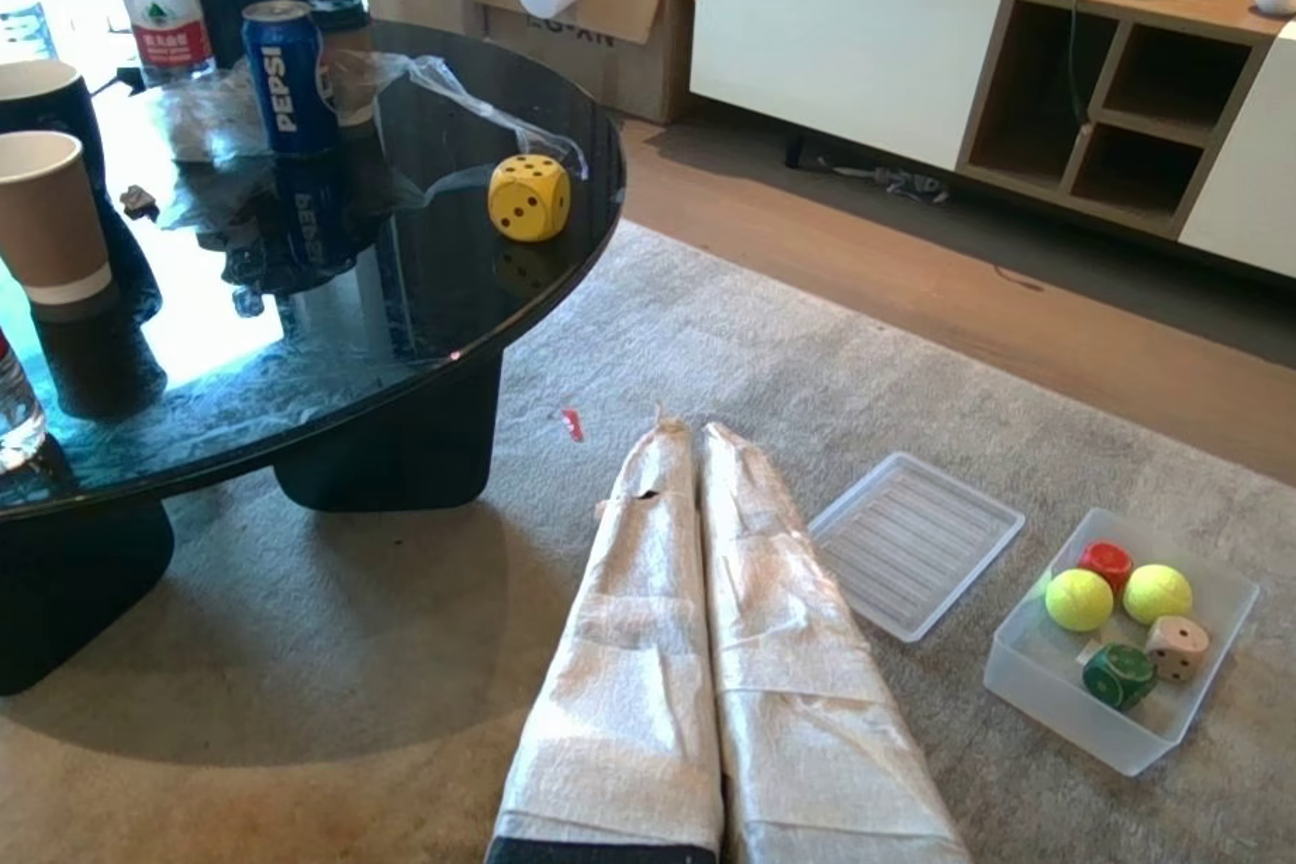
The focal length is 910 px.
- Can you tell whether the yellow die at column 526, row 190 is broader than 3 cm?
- yes
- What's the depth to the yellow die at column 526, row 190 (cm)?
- It's 68.1 cm away.
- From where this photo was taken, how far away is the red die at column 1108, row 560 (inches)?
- Estimated at 39.6 in.
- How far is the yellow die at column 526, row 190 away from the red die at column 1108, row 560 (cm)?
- roughly 75.7 cm
